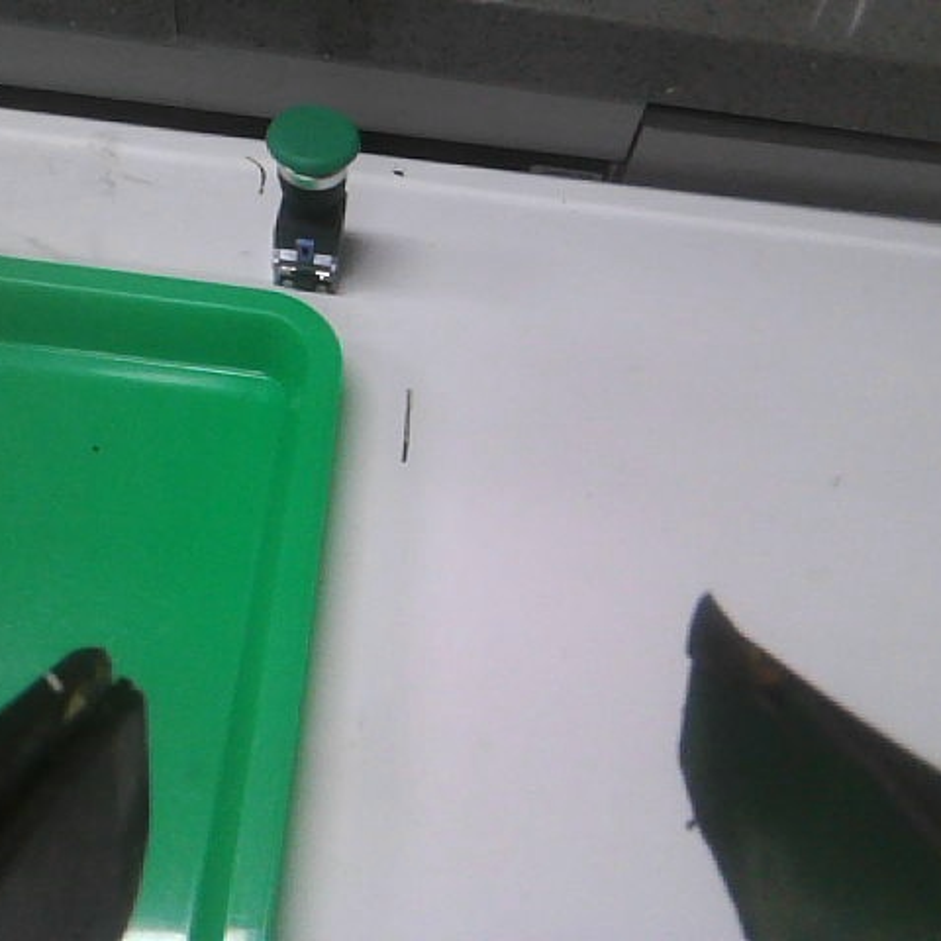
<question>What width must the gripper clear to close on the green button at (312, 142)?
A. 1.7 cm
B. 7.7 cm
C. 3.6 cm</question>
<answer>C</answer>
<question>Camera-to-green tray at (30, 459) range?
A. 59.8 cm
B. 24.1 cm
C. 38.0 cm
D. 94.2 cm</question>
<answer>C</answer>
